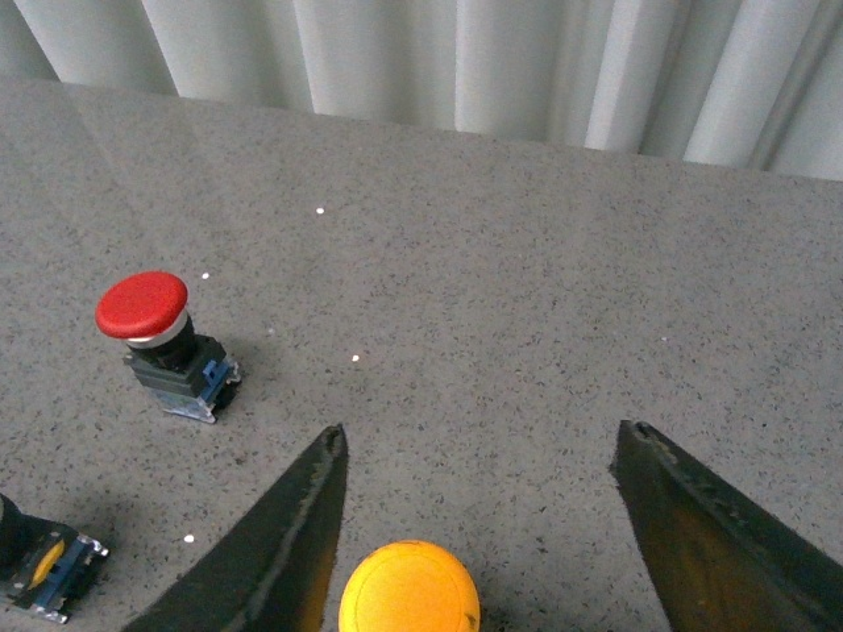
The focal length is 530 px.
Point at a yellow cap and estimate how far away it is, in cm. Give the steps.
Position in the image: (411, 586)
Edge pixels: (347, 586), (474, 586)
Span in the image = 474 - 347 = 127 px
Real span: about 3.6 cm
Depth = focal length * real span / span in the image = 530 * 3.6 / 127 = 15.0 cm
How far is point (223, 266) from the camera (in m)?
0.359
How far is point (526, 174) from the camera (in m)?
0.421
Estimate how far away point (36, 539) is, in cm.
19.5
